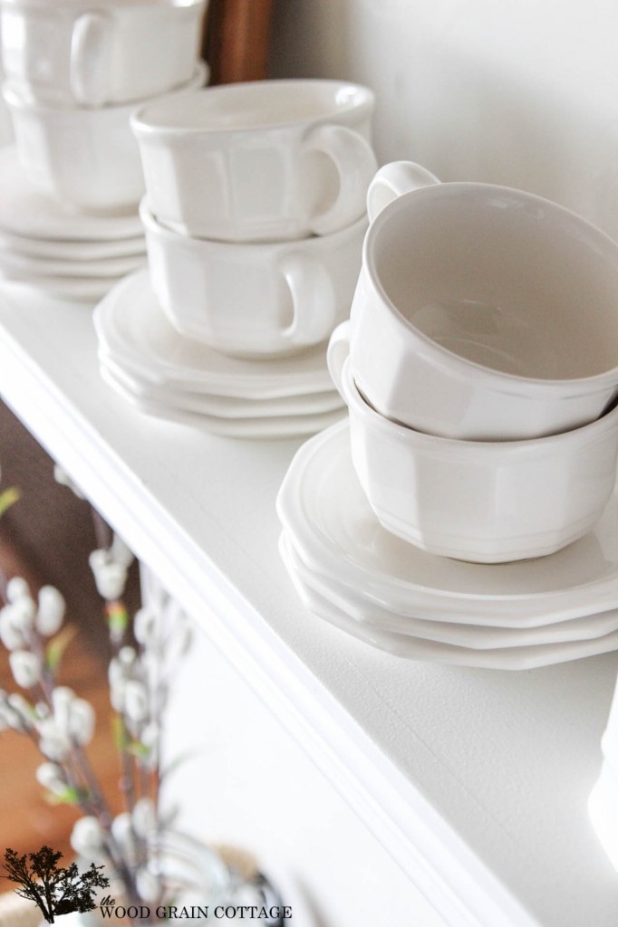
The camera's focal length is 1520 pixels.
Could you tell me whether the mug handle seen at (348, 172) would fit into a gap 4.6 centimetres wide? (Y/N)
Y
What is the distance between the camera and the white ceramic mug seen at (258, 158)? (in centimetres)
approximately 59.9 centimetres
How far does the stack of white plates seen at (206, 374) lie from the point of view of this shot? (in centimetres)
approximately 63.3 centimetres
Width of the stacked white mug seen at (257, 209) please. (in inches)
approximately 4.4 inches
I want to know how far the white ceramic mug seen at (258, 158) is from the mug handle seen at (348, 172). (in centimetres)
approximately 3.6 centimetres
